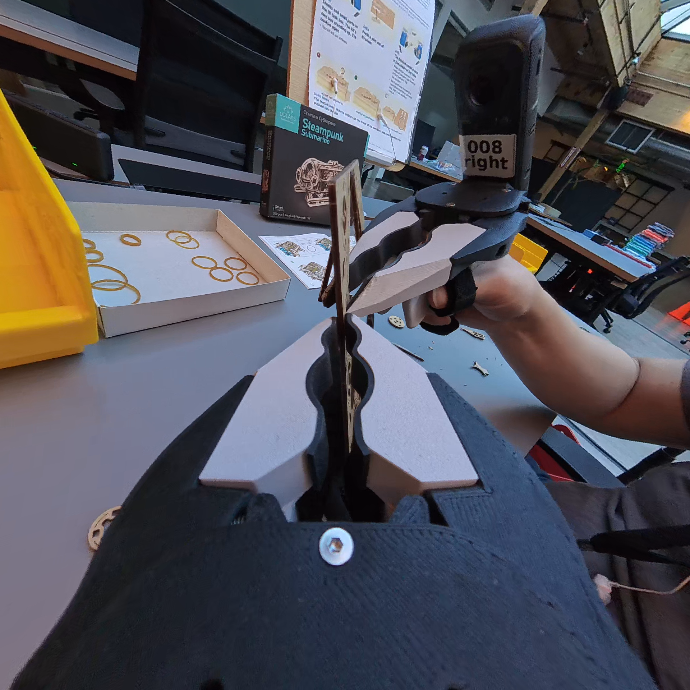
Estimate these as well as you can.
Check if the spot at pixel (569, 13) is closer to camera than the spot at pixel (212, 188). no
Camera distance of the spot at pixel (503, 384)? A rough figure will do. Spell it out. forty-one centimetres
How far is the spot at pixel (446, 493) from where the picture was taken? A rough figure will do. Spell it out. six centimetres
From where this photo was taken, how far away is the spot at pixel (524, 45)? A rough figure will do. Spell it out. fifteen centimetres
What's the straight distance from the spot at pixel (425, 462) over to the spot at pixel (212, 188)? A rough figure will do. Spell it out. sixty-one centimetres
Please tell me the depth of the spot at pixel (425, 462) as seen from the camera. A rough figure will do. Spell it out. seven centimetres
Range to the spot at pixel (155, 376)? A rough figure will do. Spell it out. twenty-three centimetres
